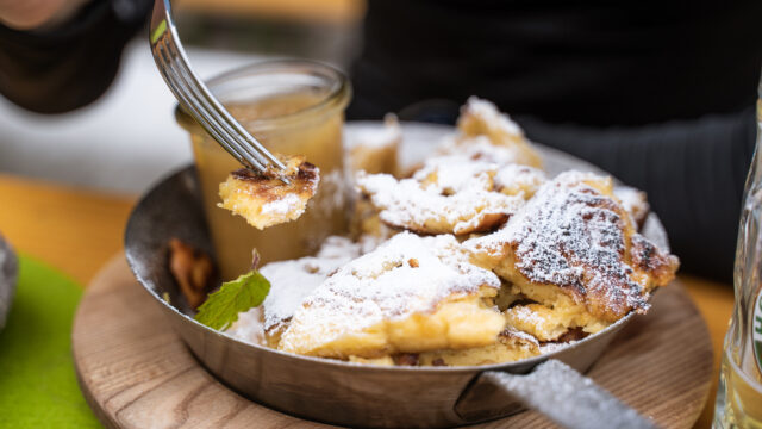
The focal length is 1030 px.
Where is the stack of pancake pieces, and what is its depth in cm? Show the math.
Pixel: (463, 255)
Edges: (228, 330), (642, 223)
Size in pixels = √((642 - 228)² + (330 - 223)²) = 428 px
Real size ≈ 15.6 cm
Depth = focal length × real size / size in pixels = 1030 × 15.6 / 428 = 37.5 cm
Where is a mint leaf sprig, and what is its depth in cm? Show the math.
Pixel: (233, 299)
Edges: (199, 322), (264, 278)
Size in pixels = √((264 - 199)² + (322 - 278)²) = 78 px
Real size ≈ 2.9 cm
Depth = focal length × real size / size in pixels = 1030 × 2.9 / 78 = 38.3 cm
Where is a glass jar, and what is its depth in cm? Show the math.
Pixel: (280, 129)
Edges: (247, 269), (294, 60)
Size in pixels = √((294 - 247)² + (269 - 60)²) = 214 px
Real size ≈ 9.5 cm
Depth = focal length × real size / size in pixels = 1030 × 9.5 / 214 = 45.7 cm
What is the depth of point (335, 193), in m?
0.47
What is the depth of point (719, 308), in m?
0.48
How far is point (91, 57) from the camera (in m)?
0.56
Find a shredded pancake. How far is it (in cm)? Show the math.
Pixel: (398, 304)
Edges: (286, 330), (498, 283)
Size in pixels = √((498 - 286)² + (330 - 283)²) = 217 px
Real size ≈ 7.4 cm
Depth = focal length × real size / size in pixels = 1030 × 7.4 / 217 = 35.1 cm
